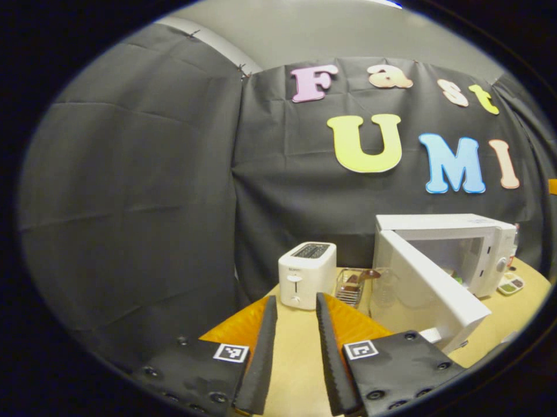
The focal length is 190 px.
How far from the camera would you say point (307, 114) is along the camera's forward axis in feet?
2.663

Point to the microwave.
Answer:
[444,255]

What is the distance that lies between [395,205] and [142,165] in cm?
99.0

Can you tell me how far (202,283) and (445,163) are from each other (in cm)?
122.8

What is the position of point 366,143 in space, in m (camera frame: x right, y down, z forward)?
(0.382, -0.331, 0.706)

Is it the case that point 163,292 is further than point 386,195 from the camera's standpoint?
No

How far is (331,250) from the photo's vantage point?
53.6 cm

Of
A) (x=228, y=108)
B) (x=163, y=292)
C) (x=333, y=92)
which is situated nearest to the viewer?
(x=163, y=292)

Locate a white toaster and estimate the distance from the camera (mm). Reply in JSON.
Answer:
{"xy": [307, 274], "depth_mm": 446}

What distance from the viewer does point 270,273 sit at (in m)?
0.930

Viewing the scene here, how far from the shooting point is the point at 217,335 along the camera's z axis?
7.6 cm

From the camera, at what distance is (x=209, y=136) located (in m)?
0.784

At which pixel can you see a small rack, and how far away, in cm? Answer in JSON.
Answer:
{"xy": [351, 285], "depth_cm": 44.1}

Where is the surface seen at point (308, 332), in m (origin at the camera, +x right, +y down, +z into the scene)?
(0.066, 0.344, 0.352)

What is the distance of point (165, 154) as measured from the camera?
589mm

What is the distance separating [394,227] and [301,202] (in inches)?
18.22

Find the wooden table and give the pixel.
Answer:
(296, 359)

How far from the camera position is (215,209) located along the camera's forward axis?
803 mm

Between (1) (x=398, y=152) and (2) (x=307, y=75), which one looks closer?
(1) (x=398, y=152)

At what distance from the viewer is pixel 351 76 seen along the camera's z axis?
2.378 feet

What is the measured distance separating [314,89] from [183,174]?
83.9 centimetres
